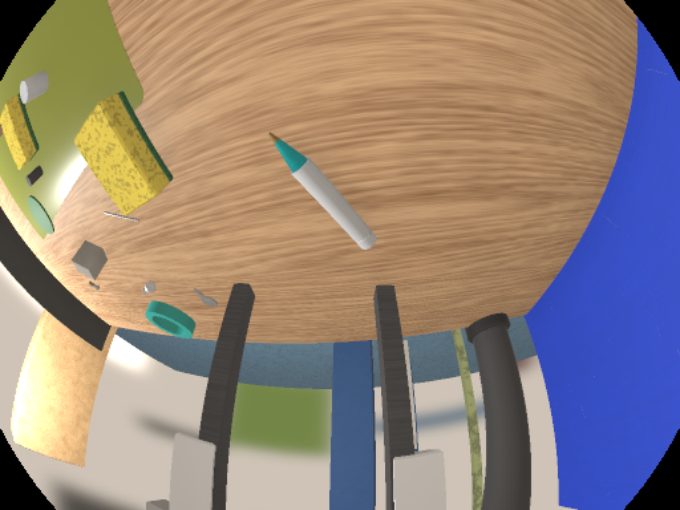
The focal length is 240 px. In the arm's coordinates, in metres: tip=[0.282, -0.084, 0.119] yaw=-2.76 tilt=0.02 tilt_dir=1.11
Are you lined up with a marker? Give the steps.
Marker: pixel (326, 194)
Where the gripper would land: (322, 202)
Offset right in the image ≈ 0.003 m
Offset up in the image ≈ 0.007 m
Image right, in the arm's axes = (cos(yaw), sin(yaw)) = (cos(-2.76), sin(-2.76)) = (-0.928, -0.372)
Image up, in the arm's axes = (-sin(yaw), cos(yaw)) = (0.372, -0.928)
Move = offset right * image right + offset up * image up = 0.003 * (-0.928, -0.372) + 0.007 * (0.372, -0.928) = (0.000, -0.008) m
New position = tip + move = (0.282, -0.084) + (0.000, -0.008) = (0.282, -0.092) m
Distance to move = sqrt(0.000^2 + (-0.008)^2) = 0.008 m
Lined up (within 0.02 m)? 0.008 < 0.02, so yes
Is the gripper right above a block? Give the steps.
Block: pixel (89, 259)
Where the gripper would land: (322, 202)
Offset right in the image ≈ -0.366 m
Offset up in the image ≈ -0.066 m
Image right, in the arm's axes = (cos(yaw), sin(yaw)) = (cos(-2.76), sin(-2.76)) = (-0.928, -0.372)
Image up, in the arm's axes = (-sin(yaw), cos(yaw)) = (0.372, -0.928)
Move = offset right * image right + offset up * image up = -0.366 * (-0.928, -0.372) + (-0.066) * (0.372, -0.928) = (0.315, 0.197) m
New position = tip + move = (0.282, -0.084) + (0.315, 0.197) = (0.597, 0.113) m
Distance to move = sqrt(0.315^2 + 0.197^2) = 0.372 m
Lined up (within 0.02 m)? 0.372 >= 0.02, so no
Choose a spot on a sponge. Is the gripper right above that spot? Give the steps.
Sponge: pixel (122, 154)
Where the gripper would land: (322, 202)
Offset right in the image ≈ -0.155 m
Offset up in the image ≈ 0.067 m
Image right, in the arm's axes = (cos(yaw), sin(yaw)) = (cos(-2.76), sin(-2.76)) = (-0.928, -0.372)
Image up, in the arm's axes = (-sin(yaw), cos(yaw)) = (0.372, -0.928)
Move = offset right * image right + offset up * image up = -0.155 * (-0.928, -0.372) + 0.067 * (0.372, -0.928) = (0.169, -0.005) m
New position = tip + move = (0.282, -0.084) + (0.169, -0.005) = (0.451, -0.089) m
Distance to move = sqrt(0.169^2 + (-0.005)^2) = 0.169 m
Lined up (within 0.02 m)? 0.169 >= 0.02, so no
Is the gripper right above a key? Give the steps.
Key: pixel (206, 299)
Where the gripper would land: (322, 202)
Offset right in the image ≈ -0.185 m
Offset up in the image ≈ -0.176 m
Image right, in the arm's axes = (cos(yaw), sin(yaw)) = (cos(-2.76), sin(-2.76)) = (-0.928, -0.372)
Image up, in the arm's axes = (-sin(yaw), cos(yaw)) = (0.372, -0.928)
Move = offset right * image right + offset up * image up = -0.185 * (-0.928, -0.372) + (-0.176) * (0.372, -0.928) = (0.106, 0.232) m
New position = tip + move = (0.282, -0.084) + (0.106, 0.232) = (0.388, 0.148) m
Distance to move = sqrt(0.106^2 + 0.232^2) = 0.255 m
Lined up (within 0.02 m)? 0.255 >= 0.02, so no
